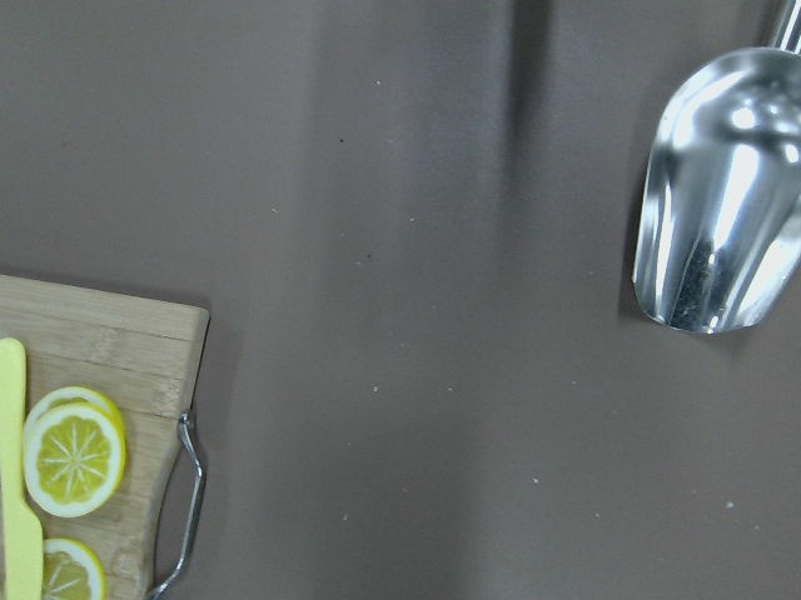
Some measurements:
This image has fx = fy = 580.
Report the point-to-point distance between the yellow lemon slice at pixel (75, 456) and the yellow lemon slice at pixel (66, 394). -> 3.7 cm
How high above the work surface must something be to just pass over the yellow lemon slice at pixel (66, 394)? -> 2.6 cm
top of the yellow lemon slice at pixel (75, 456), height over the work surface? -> 3.4 cm
